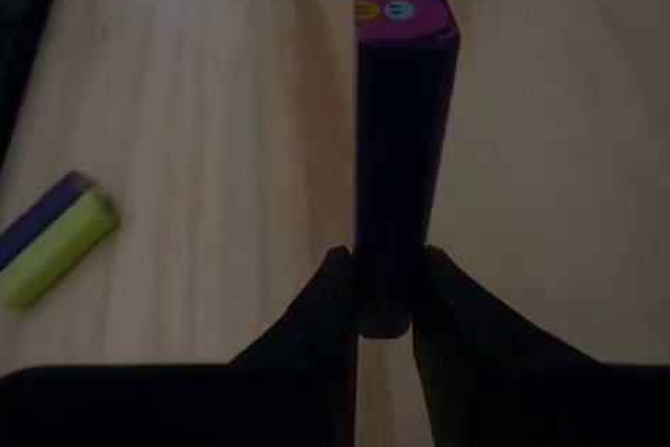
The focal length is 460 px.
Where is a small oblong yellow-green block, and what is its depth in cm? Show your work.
Pixel: (87, 220)
Opposite edges: (1, 301), (109, 200)
Span in pixels = √((109 - 1)² + (301 - 200)²) = 148 px
Physical span ≈ 7.8 cm
Depth = focal length × physical span / span in pixels = 460 × 7.8 / 148 = 24.2 cm
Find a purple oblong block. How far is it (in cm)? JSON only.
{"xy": [2, 250], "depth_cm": 26.4}
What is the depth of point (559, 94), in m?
0.177
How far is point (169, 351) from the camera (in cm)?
20.4
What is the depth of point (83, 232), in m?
0.246
